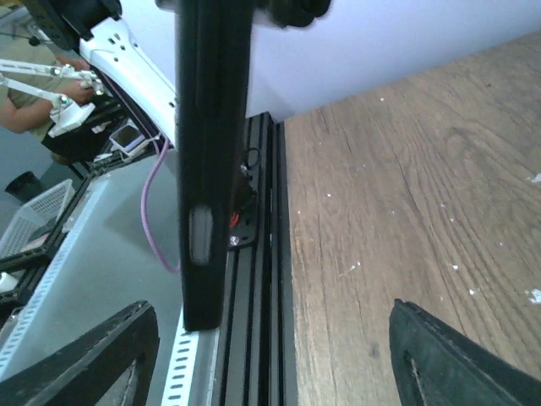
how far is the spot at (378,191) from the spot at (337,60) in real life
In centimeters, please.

about 36.8 cm

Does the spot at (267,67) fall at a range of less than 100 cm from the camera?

yes

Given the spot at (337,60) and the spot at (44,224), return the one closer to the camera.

the spot at (337,60)

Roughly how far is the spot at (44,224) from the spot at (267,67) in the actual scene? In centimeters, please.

about 114.2 cm

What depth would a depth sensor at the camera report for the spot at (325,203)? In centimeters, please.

about 52.0 cm

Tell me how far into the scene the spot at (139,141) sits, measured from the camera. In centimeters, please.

about 91.5 cm

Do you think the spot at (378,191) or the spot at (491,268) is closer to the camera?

the spot at (491,268)

